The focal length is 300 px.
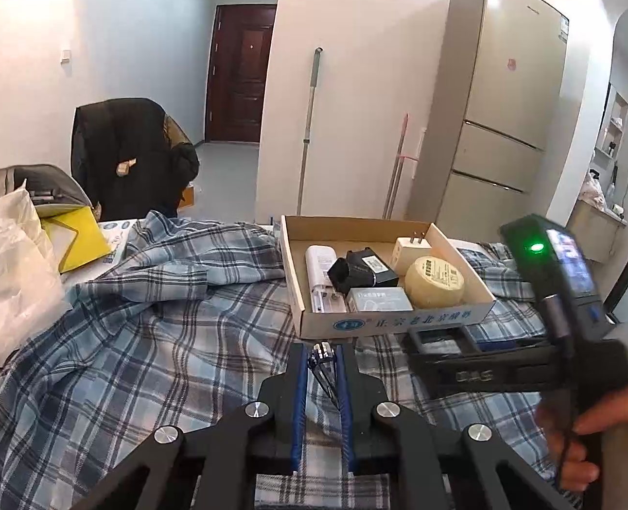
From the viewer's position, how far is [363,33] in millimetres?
1286

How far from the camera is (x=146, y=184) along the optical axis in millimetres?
1193

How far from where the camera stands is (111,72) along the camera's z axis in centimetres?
151.9

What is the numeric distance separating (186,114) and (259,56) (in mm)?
1283

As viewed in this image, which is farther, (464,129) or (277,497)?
(464,129)

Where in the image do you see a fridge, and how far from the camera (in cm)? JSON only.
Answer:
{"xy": [497, 107], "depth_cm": 103.8}

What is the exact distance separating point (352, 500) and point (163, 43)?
3.341 metres

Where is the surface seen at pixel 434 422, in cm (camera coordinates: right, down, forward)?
(10.3, 14.2, 21.1)

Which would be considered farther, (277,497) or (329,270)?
(329,270)

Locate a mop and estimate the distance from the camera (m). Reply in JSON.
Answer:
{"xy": [309, 116], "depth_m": 1.531}

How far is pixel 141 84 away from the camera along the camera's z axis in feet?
6.556

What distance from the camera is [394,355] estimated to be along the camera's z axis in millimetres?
273

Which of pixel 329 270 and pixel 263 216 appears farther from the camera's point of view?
pixel 263 216

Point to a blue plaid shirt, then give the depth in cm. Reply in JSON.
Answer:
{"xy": [142, 335], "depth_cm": 25.1}

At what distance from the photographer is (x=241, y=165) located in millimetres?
3117

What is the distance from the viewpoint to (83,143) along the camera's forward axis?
971 millimetres

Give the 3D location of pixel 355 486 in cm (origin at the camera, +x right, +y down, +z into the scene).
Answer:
(2.8, 16.2, 16.1)

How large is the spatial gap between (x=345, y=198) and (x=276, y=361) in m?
1.640

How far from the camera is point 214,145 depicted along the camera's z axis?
3.874 m

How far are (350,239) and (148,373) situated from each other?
1.059ft

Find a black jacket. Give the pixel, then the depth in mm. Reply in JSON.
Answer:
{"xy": [127, 156], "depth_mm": 1124}
